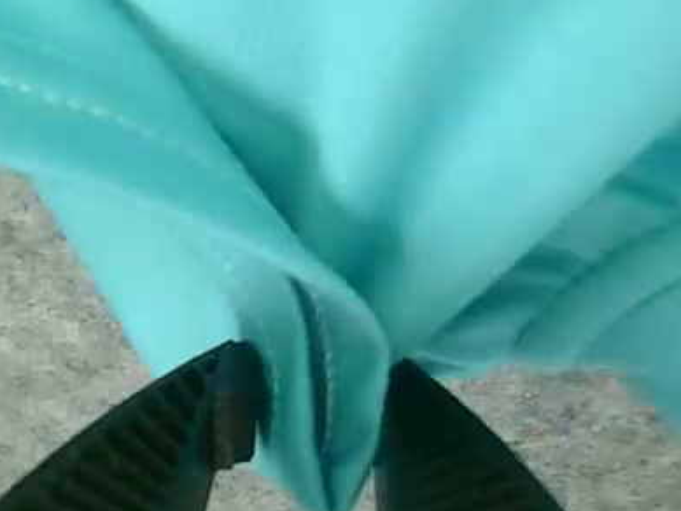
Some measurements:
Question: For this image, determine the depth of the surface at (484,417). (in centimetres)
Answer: 16.2

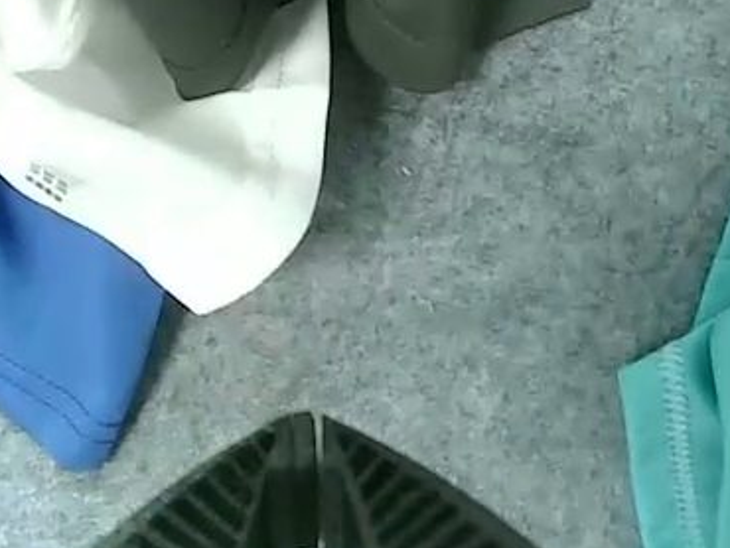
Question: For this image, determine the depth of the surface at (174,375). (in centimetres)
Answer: 26.0

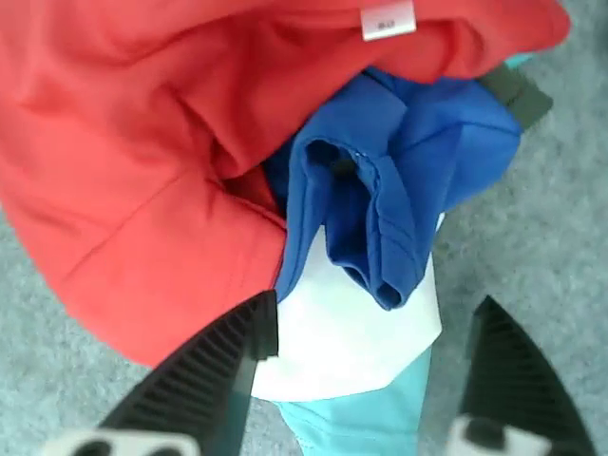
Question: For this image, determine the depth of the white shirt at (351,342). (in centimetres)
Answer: 19.5

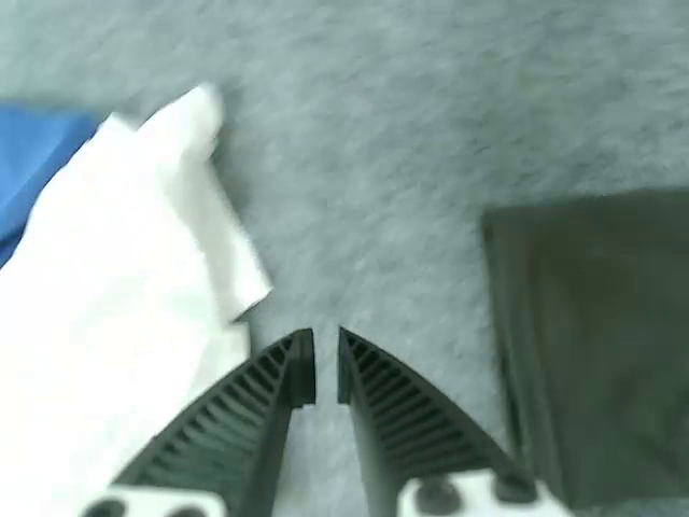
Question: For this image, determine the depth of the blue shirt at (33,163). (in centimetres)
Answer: 23.4

